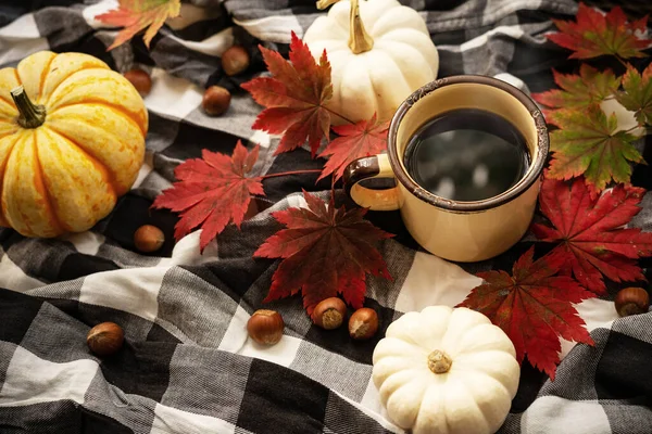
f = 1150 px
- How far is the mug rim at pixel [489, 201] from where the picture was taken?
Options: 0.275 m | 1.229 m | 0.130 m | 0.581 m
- 0.581 m
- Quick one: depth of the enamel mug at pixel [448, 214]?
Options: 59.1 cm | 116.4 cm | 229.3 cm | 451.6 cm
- 59.1 cm
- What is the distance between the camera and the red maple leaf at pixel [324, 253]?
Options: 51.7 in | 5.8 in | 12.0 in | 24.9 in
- 24.9 in
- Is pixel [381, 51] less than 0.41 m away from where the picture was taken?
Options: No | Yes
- No
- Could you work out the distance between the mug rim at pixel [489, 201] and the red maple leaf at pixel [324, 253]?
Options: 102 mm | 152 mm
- 102 mm
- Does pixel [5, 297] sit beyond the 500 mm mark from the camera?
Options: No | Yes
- Yes
